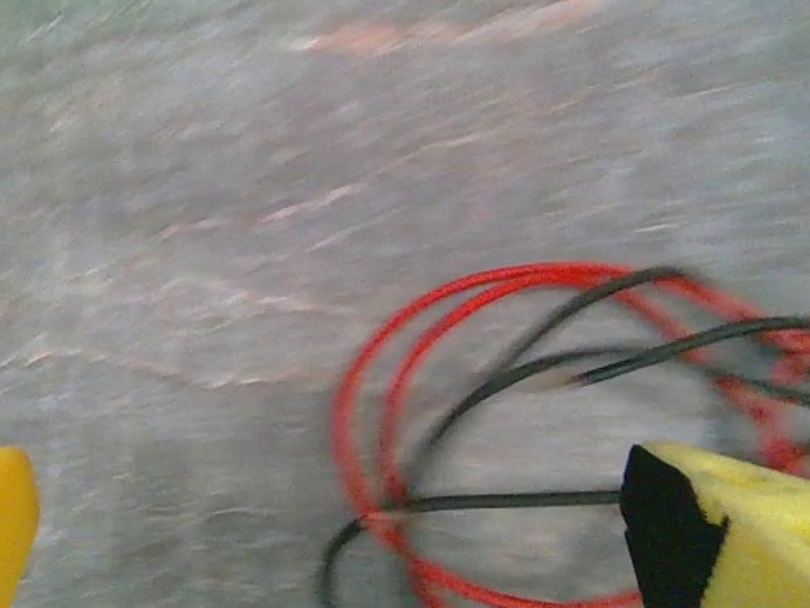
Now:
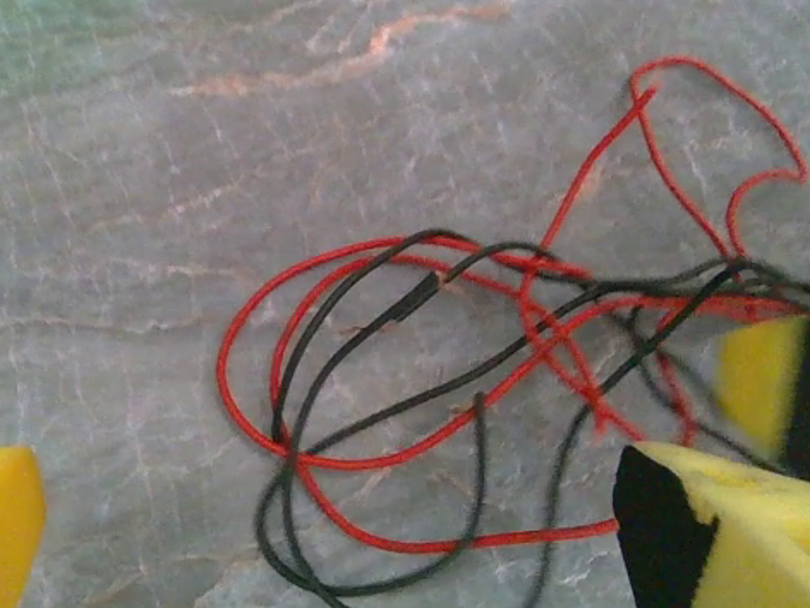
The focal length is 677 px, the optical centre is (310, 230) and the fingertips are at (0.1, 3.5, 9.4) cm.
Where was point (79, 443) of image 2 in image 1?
[122, 533]
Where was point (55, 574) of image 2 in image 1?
out of view
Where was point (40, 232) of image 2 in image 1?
[98, 233]
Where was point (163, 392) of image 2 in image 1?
[235, 475]
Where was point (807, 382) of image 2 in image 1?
out of view
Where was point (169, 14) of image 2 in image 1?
out of view
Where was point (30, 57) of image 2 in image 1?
out of view
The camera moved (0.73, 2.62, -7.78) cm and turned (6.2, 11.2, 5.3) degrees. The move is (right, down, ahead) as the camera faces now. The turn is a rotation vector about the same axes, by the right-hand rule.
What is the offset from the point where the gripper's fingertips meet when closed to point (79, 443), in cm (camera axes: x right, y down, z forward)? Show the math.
Match in image 1: (122, 533)
Lens distortion: small
With the camera's turn undone = (122, 533) rotated by (-6.2, -11.2, -5.3) degrees = (-10, 680)
Parallax in y = 680 - 443 = 237 px
Pixels from centre = 680 - 230 = 450 px
Depth = (focal length * move down - pixels from centre * move ahead) / parallax = (677 * 2.62 - 450 * (-7.78)) / 237 = (1773.74 - (-3501)) / 237 = 5274.74 / 237 = 22.3 cm
Right of the camera = (x - centre x) * depth / focal length = (79 - 310) * 22.3 / 677 = -7.6 cm
Down from the camera = (y - centre y) * depth / focal length = (443 - 230) * 22.3 / 677 = 7.0 cm
Offset = (right, down, depth) - fingertips = (-7.6, 7.0, 22.3) - (0.1, 3.5, 9.4) = (-7.7, 3.5, 12.9) cm
Between the fingers? no
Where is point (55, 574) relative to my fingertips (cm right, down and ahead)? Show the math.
Match in image 1: out of view, so can't triangulate
Estimated depth ~ 20.6 cm
Right of the camera ~ -7.9 cm
Down from the camera ~ 10.6 cm
Offset = (right, down, depth) - fingertips = (-7.9, 10.6, 20.6) - (0.1, 3.5, 9.4) = (-8.0, 7.1, 11.2) cm
Between the fingers? no
